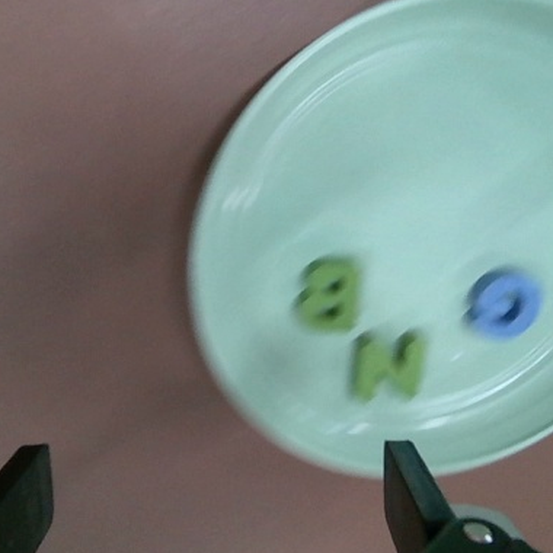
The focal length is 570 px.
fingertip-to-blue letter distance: 15 cm
